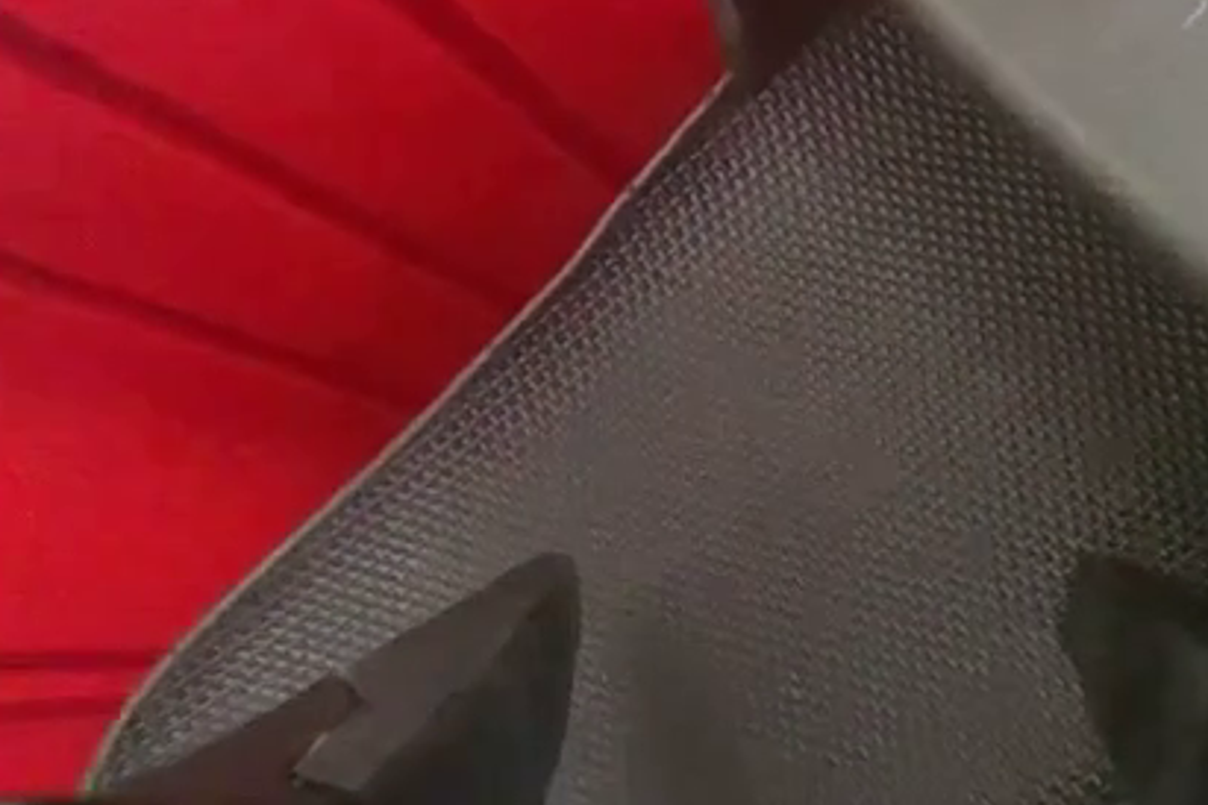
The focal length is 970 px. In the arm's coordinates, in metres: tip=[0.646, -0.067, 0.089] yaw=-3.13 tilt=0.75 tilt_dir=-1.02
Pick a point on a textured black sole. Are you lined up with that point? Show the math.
Textured black sole: at (845, 480)
Spot straight below the gripper: (861, 612)
Gap right in the picture ≈ -0.001 m
Gap up in the picture ≈ 0.015 m
Picture right, in the arm's axes = (cos(yaw), sin(yaw)) = (cos(-3.13), sin(-3.13)) = (-1.000, -0.012)
Picture up, in the arm's axes = (-sin(yaw), cos(yaw)) = (0.012, -1.000)
Move = gap right × picture right + gap up × picture up = -0.001 × (-1.000, -0.012) + 0.015 × (0.012, -1.000) = (0.001, -0.015) m
Goal = tip + move = (0.646, -0.067) + (0.001, -0.015) = (0.647, -0.082) m
Distance to move = √(0.001² + (-0.015)²) = 0.015 m
Lined up (within 0.02 m)? 0.015 < 0.02, so yes
